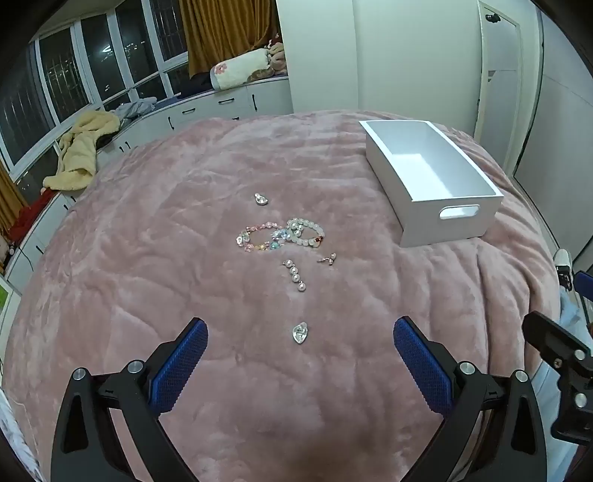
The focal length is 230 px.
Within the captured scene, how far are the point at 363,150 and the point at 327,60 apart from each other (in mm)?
857

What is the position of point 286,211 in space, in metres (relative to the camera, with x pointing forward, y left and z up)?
(0.431, 0.019, 0.055)

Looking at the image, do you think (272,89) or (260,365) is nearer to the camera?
(260,365)

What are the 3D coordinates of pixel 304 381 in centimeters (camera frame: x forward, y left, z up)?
(23.8, -0.9, -16.7)

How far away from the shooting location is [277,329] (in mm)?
286

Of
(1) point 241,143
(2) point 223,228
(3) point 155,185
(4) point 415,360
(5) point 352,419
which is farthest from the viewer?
(1) point 241,143

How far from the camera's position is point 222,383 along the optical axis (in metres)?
0.243

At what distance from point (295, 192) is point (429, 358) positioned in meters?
0.420

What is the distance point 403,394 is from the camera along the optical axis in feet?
0.675

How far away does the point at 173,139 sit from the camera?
660 millimetres

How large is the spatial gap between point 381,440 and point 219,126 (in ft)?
3.153

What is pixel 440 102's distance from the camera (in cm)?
105.5

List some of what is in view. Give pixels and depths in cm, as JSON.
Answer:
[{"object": "small rose-gold earring", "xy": [329, 259], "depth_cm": 35.1}, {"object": "pink blanket", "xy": [184, 229], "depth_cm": 41.5}, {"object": "empty white box", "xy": [430, 176], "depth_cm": 45.3}, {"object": "pearl drop earring", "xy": [296, 276], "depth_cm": 33.3}]

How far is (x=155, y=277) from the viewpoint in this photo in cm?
34.8

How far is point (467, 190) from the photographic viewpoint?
1.120 feet

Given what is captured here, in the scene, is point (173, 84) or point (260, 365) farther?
point (173, 84)

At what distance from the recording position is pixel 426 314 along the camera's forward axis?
0.263 metres

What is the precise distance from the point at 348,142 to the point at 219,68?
1.414 m
